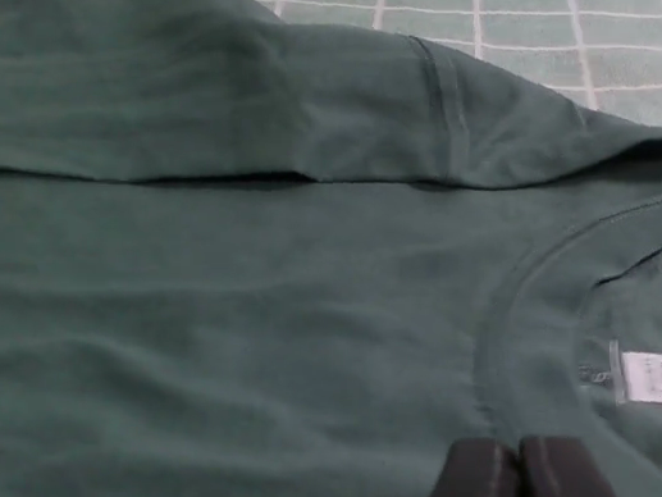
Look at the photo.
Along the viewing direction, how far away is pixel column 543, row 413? It's about 0.332 m away.
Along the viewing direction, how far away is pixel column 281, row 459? It's about 0.328 m away.
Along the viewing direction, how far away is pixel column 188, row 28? It's about 0.505 m away.
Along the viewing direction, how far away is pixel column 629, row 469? It's about 0.311 m away.
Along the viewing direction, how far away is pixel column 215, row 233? It's about 0.417 m away.
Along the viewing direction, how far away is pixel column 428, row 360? It's about 0.356 m away.
